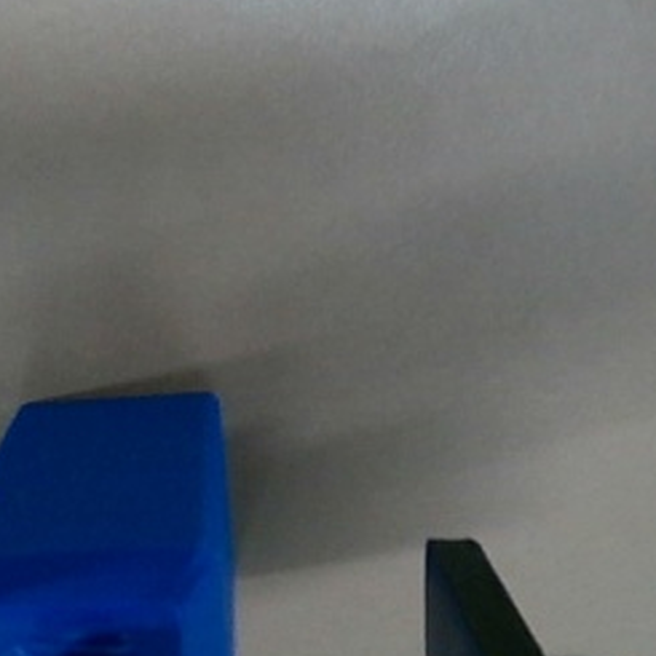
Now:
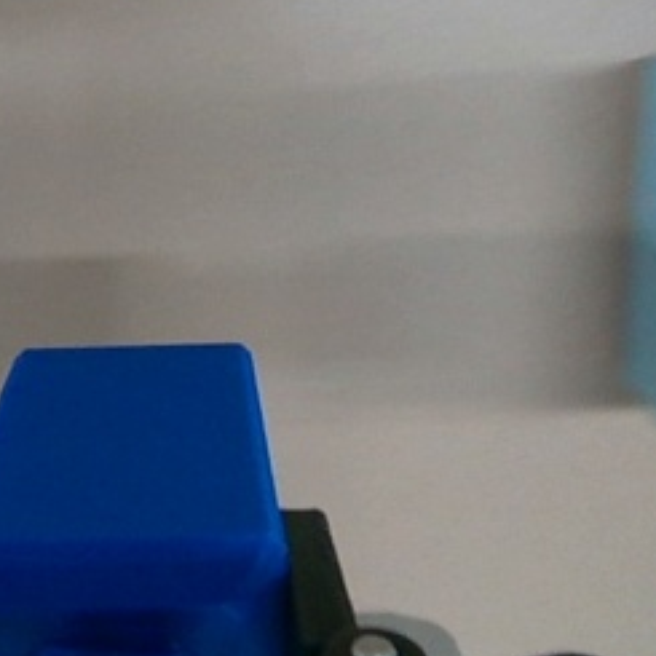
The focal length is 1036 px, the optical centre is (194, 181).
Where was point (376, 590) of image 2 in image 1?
[644, 638]
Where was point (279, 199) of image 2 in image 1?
[387, 186]
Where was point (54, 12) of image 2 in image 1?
[65, 40]
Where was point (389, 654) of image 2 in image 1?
on the gripper
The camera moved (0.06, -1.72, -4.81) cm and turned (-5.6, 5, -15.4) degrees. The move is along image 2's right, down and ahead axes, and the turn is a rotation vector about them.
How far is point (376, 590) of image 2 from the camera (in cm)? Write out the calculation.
In image 1: (644, 638)
Lens distortion: too large to triangulate
Depth by eye ≈ 30.4 cm
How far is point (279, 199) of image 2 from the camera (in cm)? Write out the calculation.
In image 1: (387, 186)
Lens distortion: small
Without the rotation = (387, 186) rotated by (5.6, -5, 15.4) degrees = (301, 125)
Parallax in y = 125 - 199 = -74 px
Pixels from centre = 125 - 181 = -56 px
Depth = (focal length × move down - pixels from centre × move ahead) / parallax = (1036 × (-1.72) - (-56) × (-4.81)) / (-74) = (-1781.92 - 269.36) / (-74) = -2051.28 / (-74) = 27.7 cm
